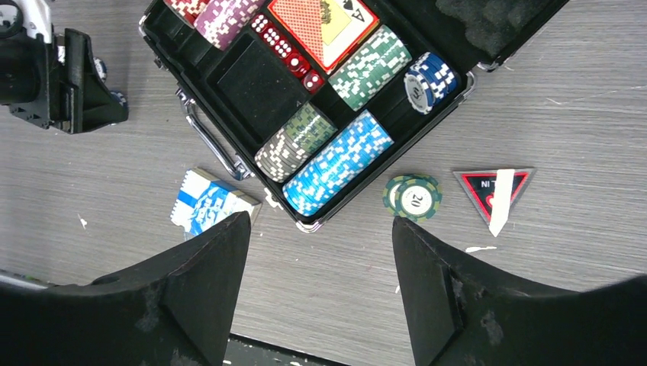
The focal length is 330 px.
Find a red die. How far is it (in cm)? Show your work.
Location: (297, 64)
Edge pixels: (288, 56), (306, 73)
Span in pixels = √((306 − 288)² + (73 − 56)²) = 25 px
Actual span ≈ 2.4 cm
Distance = focal length × actual span / span in pixels = 330 × 2.4 / 25 = 31.7 cm
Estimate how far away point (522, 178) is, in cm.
29.2
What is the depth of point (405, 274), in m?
0.12
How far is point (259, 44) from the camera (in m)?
0.33
